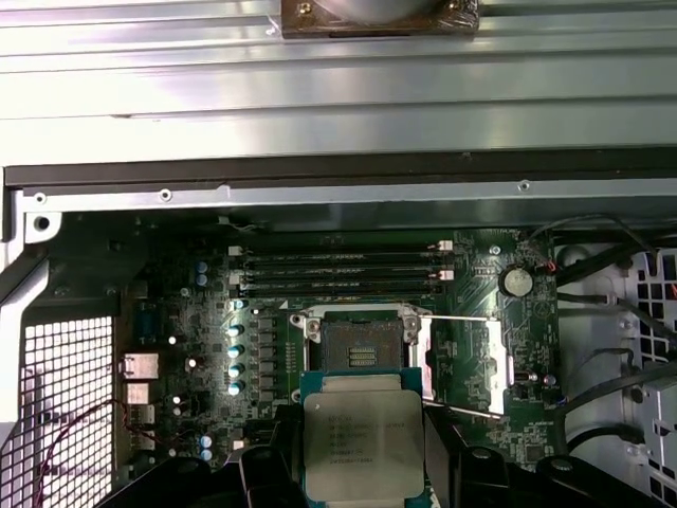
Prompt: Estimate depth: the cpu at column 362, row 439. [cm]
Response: About 15.1 centimeters.

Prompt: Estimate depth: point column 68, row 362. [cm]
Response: About 22.7 centimeters.

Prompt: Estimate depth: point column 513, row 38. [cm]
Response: About 33.7 centimeters.

